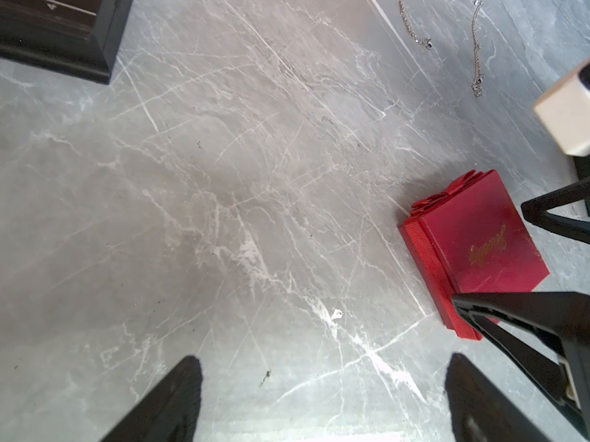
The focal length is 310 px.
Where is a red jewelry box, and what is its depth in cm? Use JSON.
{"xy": [465, 233], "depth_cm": 21.4}
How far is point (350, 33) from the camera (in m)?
0.265
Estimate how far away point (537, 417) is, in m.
0.245
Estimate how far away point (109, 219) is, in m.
0.170
